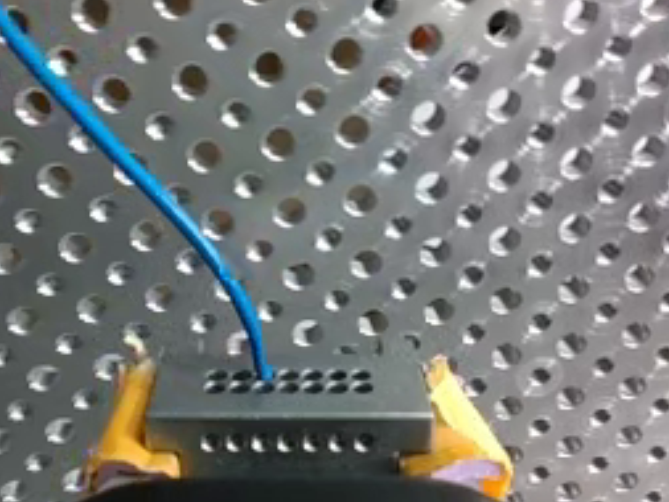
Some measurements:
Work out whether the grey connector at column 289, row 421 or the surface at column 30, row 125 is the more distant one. the surface at column 30, row 125
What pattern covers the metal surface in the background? Rows of round holes
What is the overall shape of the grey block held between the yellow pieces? Rectangular
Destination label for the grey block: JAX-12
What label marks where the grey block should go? JAX-12
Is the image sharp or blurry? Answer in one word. Blurry
